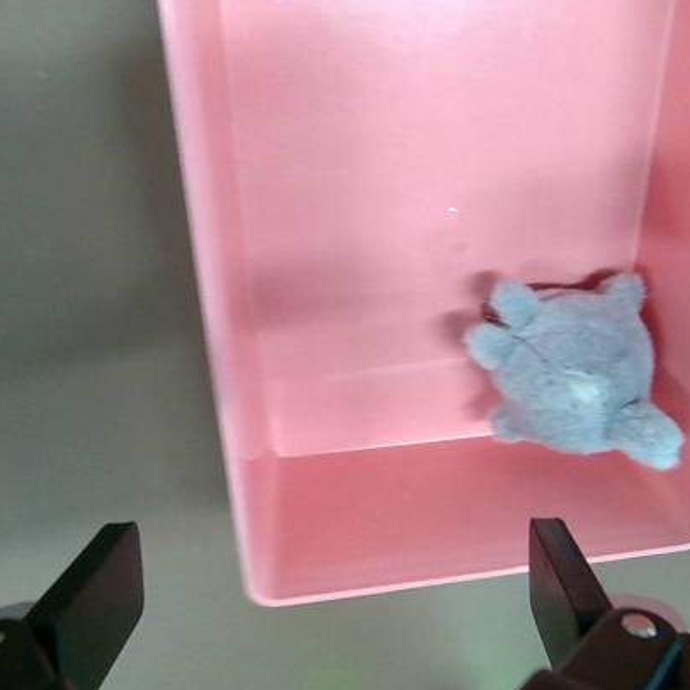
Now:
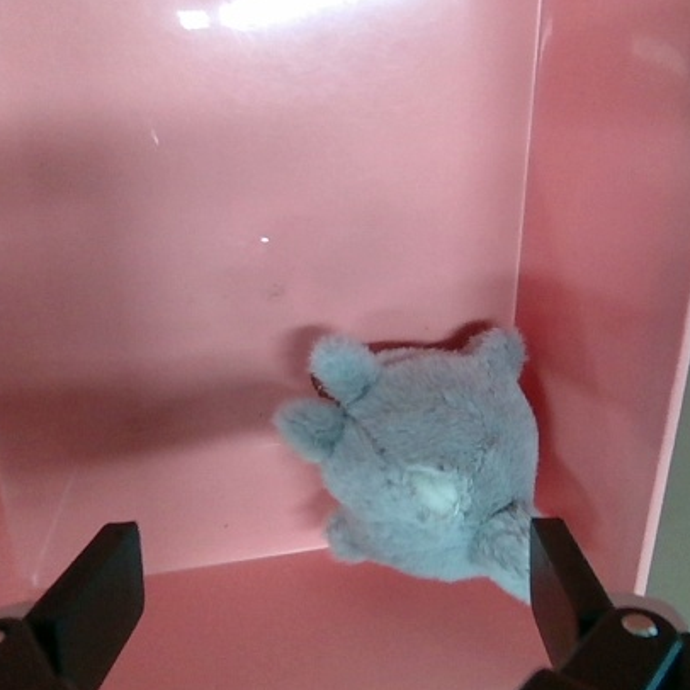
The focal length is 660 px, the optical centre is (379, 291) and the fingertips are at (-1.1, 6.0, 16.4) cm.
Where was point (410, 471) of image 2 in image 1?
[565, 374]
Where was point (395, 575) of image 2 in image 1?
[544, 450]
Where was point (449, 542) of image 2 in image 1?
[592, 424]
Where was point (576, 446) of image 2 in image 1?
[683, 360]
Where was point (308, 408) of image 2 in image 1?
[490, 331]
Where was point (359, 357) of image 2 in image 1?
[526, 295]
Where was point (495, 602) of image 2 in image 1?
[619, 468]
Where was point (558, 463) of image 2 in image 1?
[667, 373]
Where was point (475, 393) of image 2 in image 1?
[610, 321]
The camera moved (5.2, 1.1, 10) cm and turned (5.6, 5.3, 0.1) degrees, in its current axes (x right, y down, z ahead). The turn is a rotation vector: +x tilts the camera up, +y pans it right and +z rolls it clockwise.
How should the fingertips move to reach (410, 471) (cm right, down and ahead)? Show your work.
Match in image 1: (565, 374)
Lens distortion: small
Corrected for the turn = (565, 374) rotated by (-5.6, -5.3, -0.1) degrees = (503, 438)
Disparity in x = 503 - 410 = 93 px
Pixels from centre = 503 - 379 = 124 px
Depth = (focal length × move right - pixels from centre × move ahead) / disparity = (660 × 5.2 - 124 × 10) / 93 = (3432 - 1240) / 93 = 2192 / 93 = 23.6 cm
Right of the camera = (x - centre x) × depth / focal length = (410 - 379) × 23.6 / 660 = 1.1 cm
Down from the camera = (y - centre y) × depth / focal length = (471 - 291) × 23.6 / 660 = 6.4 cm
Offset = (right, down, depth) - fingertips = (1.1, 6.4, 23.6) - (-1.1, 6.0, 16.4) = (2.2, 0.4, 7.2) cm
Between the fingers? no
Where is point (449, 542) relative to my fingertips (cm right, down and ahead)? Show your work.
Match in image 1: (592, 424)
Lens distortion: small
Corrected for the turn = (592, 424) rotated by (-5.6, -5.3, -0.1) degrees = (531, 488)
Disparity in x = 531 - 449 = 82 px
Pixels from centre = 531 - 379 = 152 px
Depth = (focal length × move right - pixels from centre × move ahead) / disparity = (660 × 5.2 - 152 × 10) / 82 = (3432 - 1520) / 82 = 1912 / 82 = 23.3 cm
Right of the camera = (x - centre x) × depth / focal length = (449 - 379) × 23.3 / 660 = 2.5 cm
Down from the camera = (y - centre y) × depth / focal length = (542 - 291) × 23.3 / 660 = 8.9 cm
Offset = (right, down, depth) - fingertips = (2.5, 8.9, 23.3) - (-1.1, 6.0, 16.4) = (3.6, 2.9, 6.9) cm
Between the fingers? no
